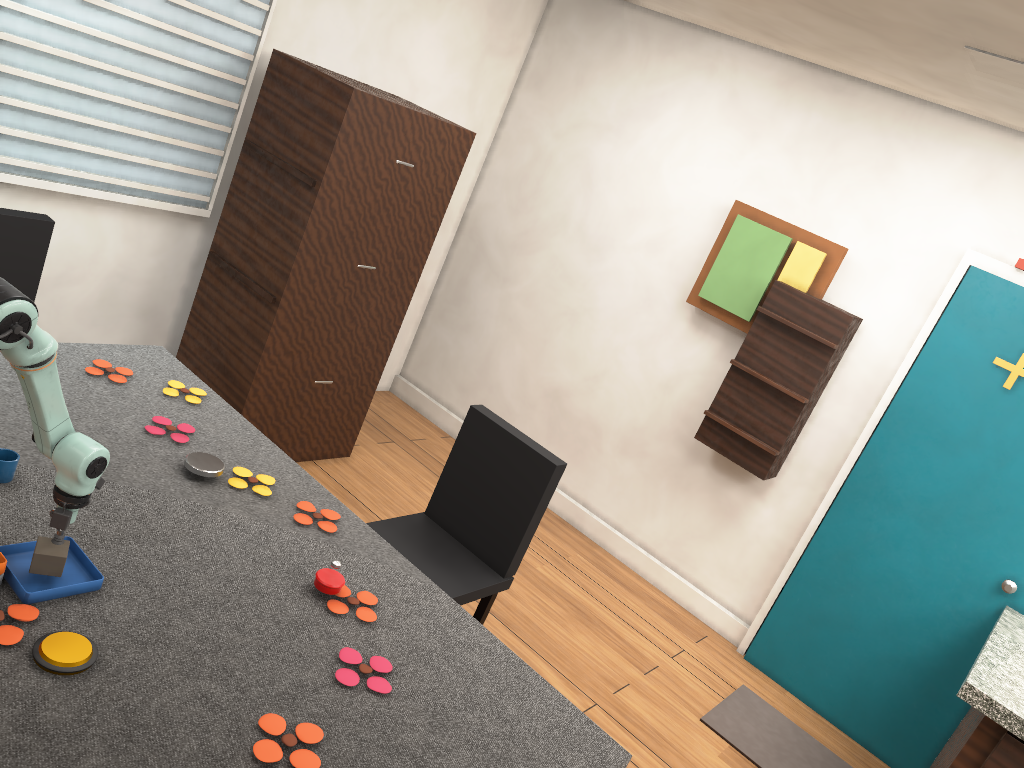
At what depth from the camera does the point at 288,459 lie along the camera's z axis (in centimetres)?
270.7

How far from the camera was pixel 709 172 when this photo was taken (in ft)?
14.903

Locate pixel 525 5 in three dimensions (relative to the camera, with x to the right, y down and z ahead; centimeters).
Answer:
(7.6, -213.9, 498.1)

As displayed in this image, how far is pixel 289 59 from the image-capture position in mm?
3712

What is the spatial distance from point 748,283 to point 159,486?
117.14 inches

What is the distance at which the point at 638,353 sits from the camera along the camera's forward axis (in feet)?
15.692

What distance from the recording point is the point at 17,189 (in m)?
3.423

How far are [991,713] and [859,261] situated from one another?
2116 mm

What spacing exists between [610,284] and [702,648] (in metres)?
1.967

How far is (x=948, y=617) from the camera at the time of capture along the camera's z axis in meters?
3.825

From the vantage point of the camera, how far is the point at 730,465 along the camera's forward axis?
14.729 ft

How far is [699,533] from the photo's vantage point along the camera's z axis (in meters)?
4.588

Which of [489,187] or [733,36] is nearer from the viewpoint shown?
[733,36]

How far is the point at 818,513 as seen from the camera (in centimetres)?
416.0

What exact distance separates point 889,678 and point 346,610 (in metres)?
2.909

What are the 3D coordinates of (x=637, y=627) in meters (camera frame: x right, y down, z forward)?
(0.600, 1.163, 4.210)

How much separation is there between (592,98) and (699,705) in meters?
3.214

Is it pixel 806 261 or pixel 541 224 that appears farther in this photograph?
pixel 541 224

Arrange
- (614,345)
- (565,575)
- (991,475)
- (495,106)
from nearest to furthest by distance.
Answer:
1. (991,475)
2. (565,575)
3. (614,345)
4. (495,106)

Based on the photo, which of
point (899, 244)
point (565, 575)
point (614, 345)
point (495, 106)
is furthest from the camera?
point (495, 106)

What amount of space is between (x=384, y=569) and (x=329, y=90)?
2120 millimetres

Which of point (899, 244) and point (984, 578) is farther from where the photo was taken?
point (899, 244)

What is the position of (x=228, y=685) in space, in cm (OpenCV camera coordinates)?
(-56.0, 59.5, 173.9)
